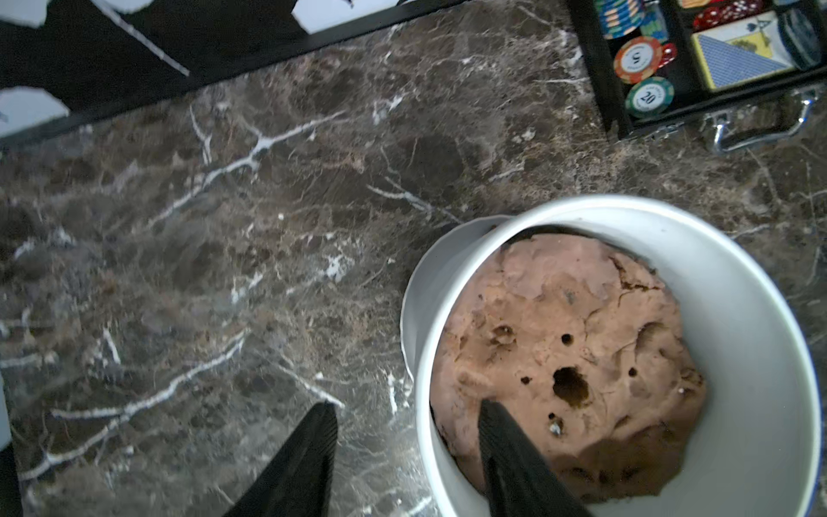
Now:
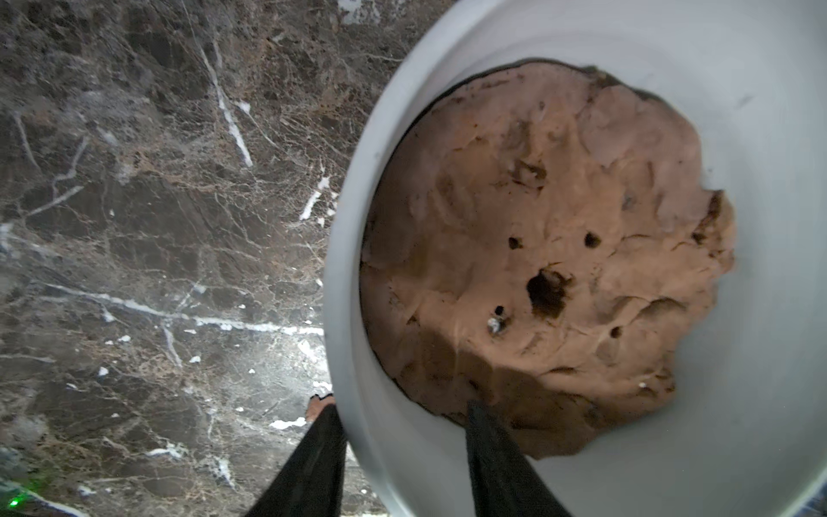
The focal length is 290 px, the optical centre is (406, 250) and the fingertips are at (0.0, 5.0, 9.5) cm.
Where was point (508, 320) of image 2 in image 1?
[561, 419]
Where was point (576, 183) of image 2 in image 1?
[531, 322]
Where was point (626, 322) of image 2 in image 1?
[633, 363]
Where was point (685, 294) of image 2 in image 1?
[653, 315]
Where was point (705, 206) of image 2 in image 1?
[613, 267]
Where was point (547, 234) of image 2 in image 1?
[539, 361]
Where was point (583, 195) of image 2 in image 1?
[540, 324]
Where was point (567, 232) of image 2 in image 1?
[549, 350]
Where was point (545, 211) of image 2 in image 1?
[528, 351]
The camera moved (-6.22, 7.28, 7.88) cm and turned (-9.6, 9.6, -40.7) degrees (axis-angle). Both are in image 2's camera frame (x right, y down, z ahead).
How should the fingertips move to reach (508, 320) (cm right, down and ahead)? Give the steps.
Same point in image 1: (561, 419)
Lens distortion: small
Corrected for the turn = (561, 419) rotated by (9.6, -9.6, 40.7) degrees = (385, 393)
Parallax in x = 385 − 508 = -123 px
Pixels from centre = 385 − 406 = -21 px
Depth = (focal length × move right − pixels from centre × move ahead) / parallax = (290 × (-6.22) − (-21) × 7.88) / (-123) = (-1803.8 − (-165.48)) / (-123) = -1638.32 / (-123) = 13.3 cm
Right of the camera ≈ 4.7 cm
Down from the camera ≈ 3.0 cm
From the fingertips = (right, down, depth) − fingertips = (4.7, 3.0, 13.3) − (0.0, 5.0, 9.5) = (4.7, -2.0, 3.8) cm
Between the fingers? no
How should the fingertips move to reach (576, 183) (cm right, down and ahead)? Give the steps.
Same point in image 1: (531, 322)
Lens distortion: small
Corrected for the turn = (531, 322) rotated by (9.6, -9.6, 40.7) degrees = (423, 316)
Parallax in x = 423 − 576 = -153 px
Pixels from centre = 423 − 406 = 17 px
Depth = (focal length × move right − pixels from centre × move ahead) / parallax = (290 × (-6.22) − 17 × 7.88) / (-153) = (-1803.8 − 133.96) / (-153) = -1937.76 / (-153) = 12.7 cm
Right of the camera ≈ 7.5 cm
Down from the camera ≈ -2.7 cm
From the fingertips = (right, down, depth) − fingertips = (7.5, -2.7, 12.7) − (0.0, 5.0, 9.5) = (7.5, -7.7, 3.2) cm
Between the fingers? no
